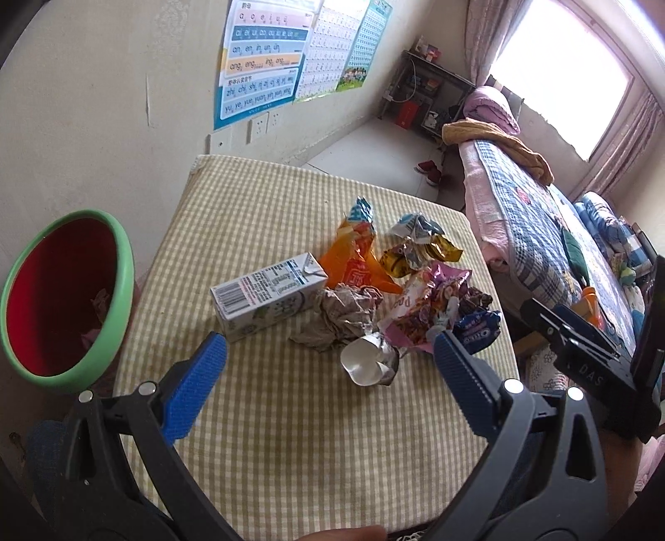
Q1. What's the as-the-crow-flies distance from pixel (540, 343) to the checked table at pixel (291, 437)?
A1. 62.9 centimeters

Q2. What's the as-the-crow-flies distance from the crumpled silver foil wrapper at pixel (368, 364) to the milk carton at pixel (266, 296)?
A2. 10.8 centimeters

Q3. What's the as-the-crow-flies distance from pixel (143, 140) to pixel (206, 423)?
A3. 51.4 centimeters

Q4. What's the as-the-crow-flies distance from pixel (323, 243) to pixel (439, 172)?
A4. 153.0 centimeters

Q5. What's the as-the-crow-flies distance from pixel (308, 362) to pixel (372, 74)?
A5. 174.4 centimeters

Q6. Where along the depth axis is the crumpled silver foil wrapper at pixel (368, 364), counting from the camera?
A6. 20.5 centimeters

